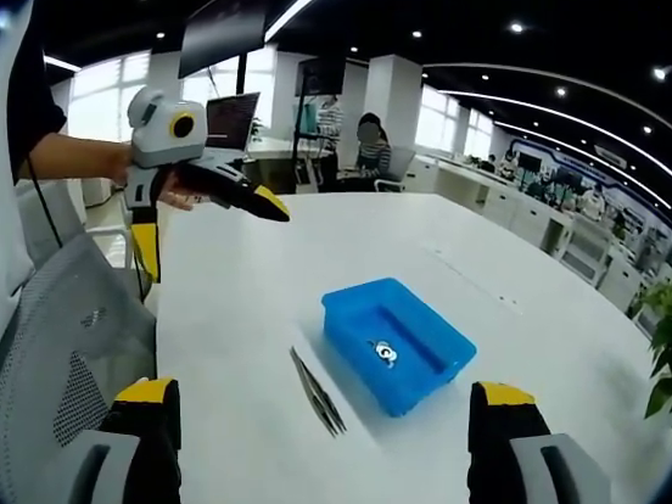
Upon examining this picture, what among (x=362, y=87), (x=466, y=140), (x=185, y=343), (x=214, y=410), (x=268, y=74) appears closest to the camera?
(x=214, y=410)

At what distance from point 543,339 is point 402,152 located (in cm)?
237.4

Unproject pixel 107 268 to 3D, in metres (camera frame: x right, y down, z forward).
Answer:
(-0.281, 0.014, 0.224)

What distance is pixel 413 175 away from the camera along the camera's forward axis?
3.40 metres

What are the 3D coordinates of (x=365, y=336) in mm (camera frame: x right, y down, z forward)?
(39, 110, 321)

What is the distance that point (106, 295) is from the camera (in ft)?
0.71

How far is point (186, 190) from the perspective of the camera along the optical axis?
0.25 metres

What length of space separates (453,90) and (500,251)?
569.2 cm

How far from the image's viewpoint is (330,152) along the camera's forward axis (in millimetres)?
2441

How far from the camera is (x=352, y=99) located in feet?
14.27

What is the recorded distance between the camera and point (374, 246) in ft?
1.90

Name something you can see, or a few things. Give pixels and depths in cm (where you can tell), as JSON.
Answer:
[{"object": "grey mesh chair", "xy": [52, 362]}, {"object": "blue container", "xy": [398, 343], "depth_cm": 31.6}]

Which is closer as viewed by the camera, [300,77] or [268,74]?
[300,77]

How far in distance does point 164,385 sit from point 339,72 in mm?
2044

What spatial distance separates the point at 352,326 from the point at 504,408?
272 mm

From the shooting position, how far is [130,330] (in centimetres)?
24.4

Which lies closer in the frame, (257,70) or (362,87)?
(257,70)

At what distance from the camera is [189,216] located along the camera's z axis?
24.35 inches
